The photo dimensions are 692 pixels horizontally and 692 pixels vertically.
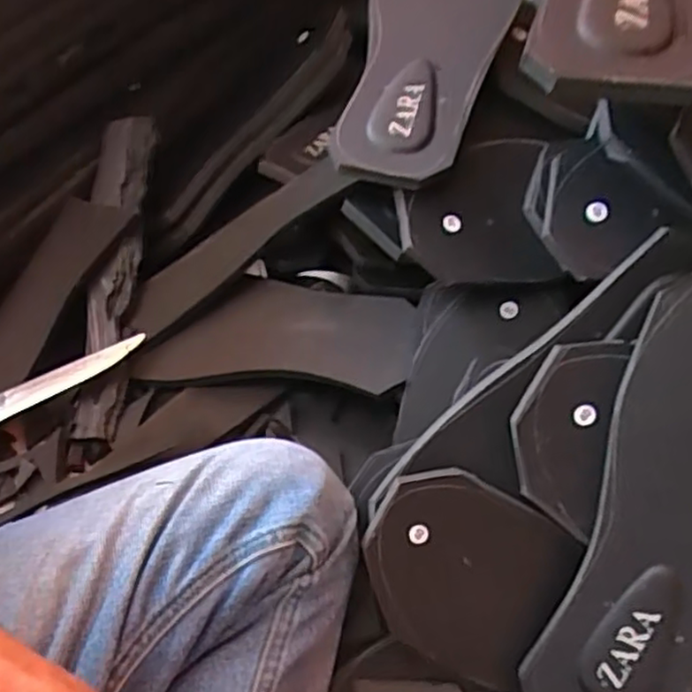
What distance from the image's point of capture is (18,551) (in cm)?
35.5

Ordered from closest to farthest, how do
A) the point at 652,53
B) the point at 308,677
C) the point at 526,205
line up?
1. the point at 652,53
2. the point at 308,677
3. the point at 526,205

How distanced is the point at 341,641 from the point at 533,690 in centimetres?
10.9

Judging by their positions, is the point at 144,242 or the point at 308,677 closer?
the point at 308,677

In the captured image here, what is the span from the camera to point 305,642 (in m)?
0.364

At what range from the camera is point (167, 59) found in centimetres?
60.9

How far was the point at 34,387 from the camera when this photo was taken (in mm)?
505

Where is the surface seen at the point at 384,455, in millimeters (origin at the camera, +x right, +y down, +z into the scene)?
(22, 69, 434)

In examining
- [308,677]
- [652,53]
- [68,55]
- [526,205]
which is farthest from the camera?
[68,55]

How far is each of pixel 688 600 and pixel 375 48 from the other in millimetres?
382

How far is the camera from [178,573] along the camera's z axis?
0.340 meters

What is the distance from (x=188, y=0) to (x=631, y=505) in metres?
0.514

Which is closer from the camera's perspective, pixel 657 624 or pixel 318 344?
pixel 657 624

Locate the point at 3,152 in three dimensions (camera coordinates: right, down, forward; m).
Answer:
(-0.263, -0.147, 0.527)

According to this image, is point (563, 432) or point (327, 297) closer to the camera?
point (563, 432)

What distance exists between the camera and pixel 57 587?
337 millimetres

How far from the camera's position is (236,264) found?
54.1 centimetres

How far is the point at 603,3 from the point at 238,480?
0.278 meters

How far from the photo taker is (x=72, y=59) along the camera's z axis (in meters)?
0.537

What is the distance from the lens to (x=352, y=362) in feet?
1.619

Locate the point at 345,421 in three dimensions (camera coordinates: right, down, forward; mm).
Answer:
(-3, 58, 527)

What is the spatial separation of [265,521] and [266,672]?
0.079 metres

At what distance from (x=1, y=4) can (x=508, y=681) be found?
518 millimetres
